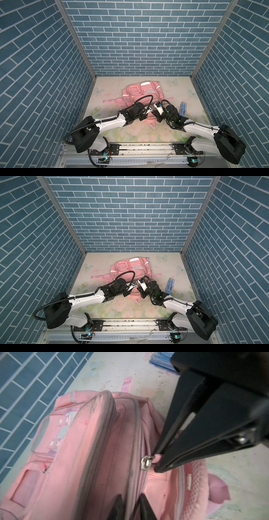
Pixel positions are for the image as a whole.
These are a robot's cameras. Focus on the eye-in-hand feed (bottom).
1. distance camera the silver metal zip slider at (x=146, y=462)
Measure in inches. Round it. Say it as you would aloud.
four inches
